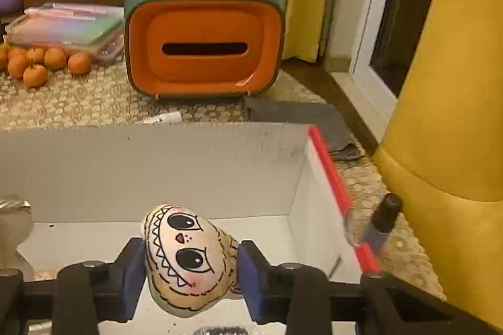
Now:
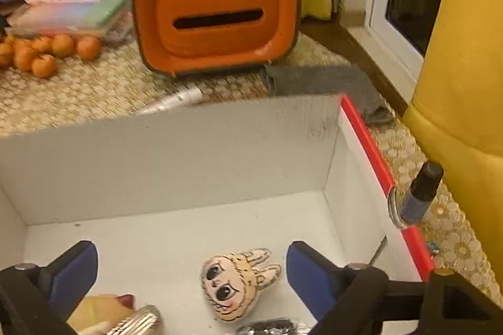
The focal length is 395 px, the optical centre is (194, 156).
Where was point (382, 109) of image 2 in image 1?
[352, 146]
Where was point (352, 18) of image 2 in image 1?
[337, 63]
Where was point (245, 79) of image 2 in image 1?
[224, 108]
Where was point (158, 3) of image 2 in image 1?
[150, 28]
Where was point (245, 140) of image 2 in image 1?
[217, 159]
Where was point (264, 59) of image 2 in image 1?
[244, 91]
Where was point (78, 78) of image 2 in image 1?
[66, 91]
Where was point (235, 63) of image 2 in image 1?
[216, 91]
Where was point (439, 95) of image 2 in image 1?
[408, 137]
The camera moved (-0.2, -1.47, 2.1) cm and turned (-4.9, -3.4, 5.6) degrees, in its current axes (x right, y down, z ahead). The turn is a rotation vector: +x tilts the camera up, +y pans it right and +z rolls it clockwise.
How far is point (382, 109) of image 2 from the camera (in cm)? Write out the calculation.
Match in image 1: (352, 146)
Lens distortion: too large to triangulate
Estimated depth ~ 39.5 cm
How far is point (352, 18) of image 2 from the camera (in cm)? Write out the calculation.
Match in image 1: (337, 63)
Lens distortion: too large to triangulate
Estimated depth ~ 147.5 cm
